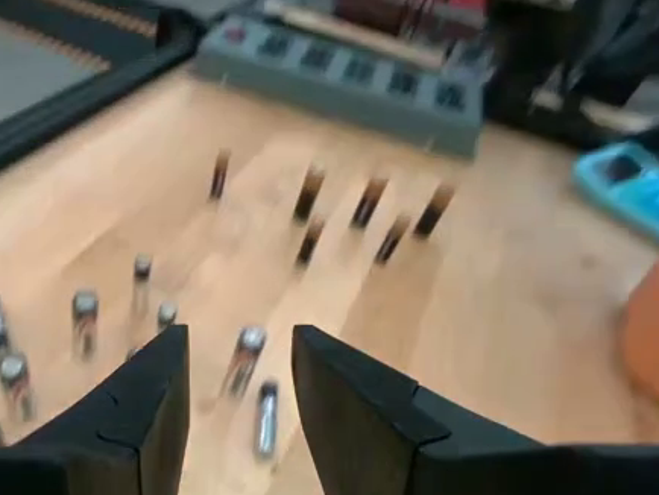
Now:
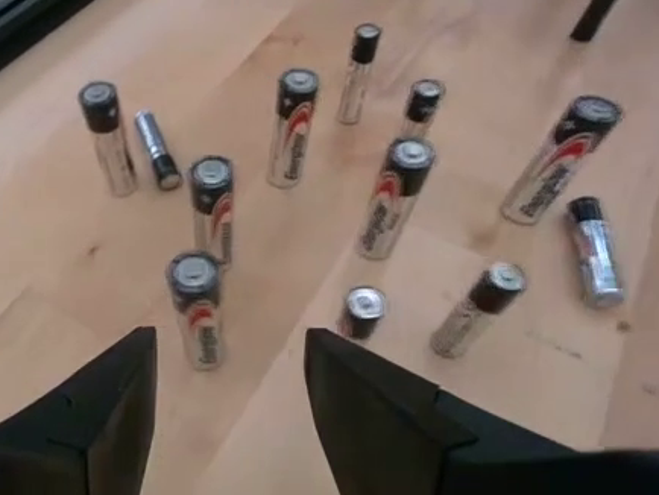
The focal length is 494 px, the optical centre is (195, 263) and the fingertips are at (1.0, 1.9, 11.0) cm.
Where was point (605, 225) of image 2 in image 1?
[275, 402]
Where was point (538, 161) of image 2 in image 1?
[233, 361]
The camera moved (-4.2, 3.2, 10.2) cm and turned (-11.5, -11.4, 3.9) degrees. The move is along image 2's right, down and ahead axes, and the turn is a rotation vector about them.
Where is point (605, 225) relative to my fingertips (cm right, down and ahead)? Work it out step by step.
In image 1: (275, 402)
Lens distortion: small
Corrected for the turn = (275, 402) rotated by (11.5, 11.4, -3.9) degrees = (382, 295)
Disparity in x = 382 − 605 = -223 px
Pixels from centre = 382 − 195 = 187 px
Depth = (focal length × move right − pixels from centre × move ahead) / disparity = (494 × (-4.2) − 187 × 10.2) / (-223) = (-2074.8 − 1907.4) / (-223) = -3982.2 / (-223) = 17.9 cm
Right of the camera ≈ 15.1 cm
Down from the camera ≈ -1.4 cm
From the fingertips = (right, down, depth) − fingertips = (15.1, -1.4, 17.9) − (1.0, 1.9, 11.0) = (14.1, -3.3, 6.9) cm
Is that point where the fingertips would close? no
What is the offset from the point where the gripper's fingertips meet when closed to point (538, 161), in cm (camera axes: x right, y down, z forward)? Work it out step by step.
In image 1: (233, 361)
Lens distortion: small
Corrected for the turn = (233, 361) rotated by (11.5, 11.4, -3.9) degrees = (337, 256)
Disparity in x = 337 − 538 = -201 px
Pixels from centre = 337 − 195 = 142 px
Depth = (focal length × move right − pixels from centre × move ahead) / disparity = (494 × (-4.2) − 142 × 10.2) / (-201) = (-2074.8 − 1448.4) / (-201) = -3523.2 / (-201) = 17.5 cm
Right of the camera = (x − centre x) × depth / focal length = (538 − 195) × 17.5 / 494 = 12.2 cm
Down from the camera = (y − centre y) × depth / focal length = (161 − 263) × 17.5 / 494 = -3.6 cm
From the fingertips = (right, down, depth) − fingertips = (12.2, -3.6, 17.5) − (1.0, 1.9, 11.0) = (11.2, -5.5, 6.5) cm
Is that point where the fingertips would close? no
